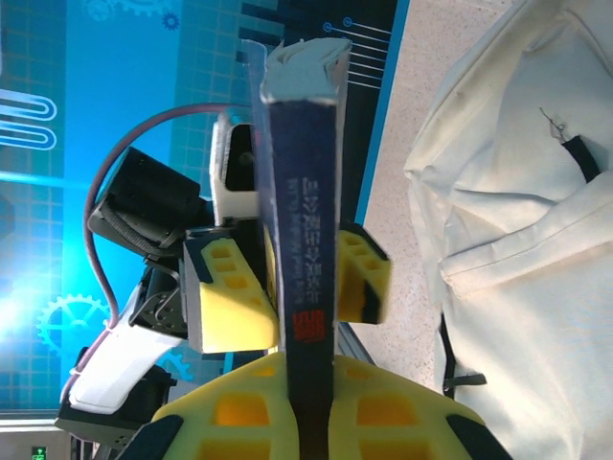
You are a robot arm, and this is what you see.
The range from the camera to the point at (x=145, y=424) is 456 millimetres.
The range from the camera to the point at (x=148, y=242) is 277 millimetres.
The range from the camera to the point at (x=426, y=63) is 607 millimetres.
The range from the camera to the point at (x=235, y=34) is 719 millimetres.
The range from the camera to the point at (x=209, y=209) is 292 millimetres.
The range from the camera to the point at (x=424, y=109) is 597 millimetres.
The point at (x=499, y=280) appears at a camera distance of 327 millimetres.
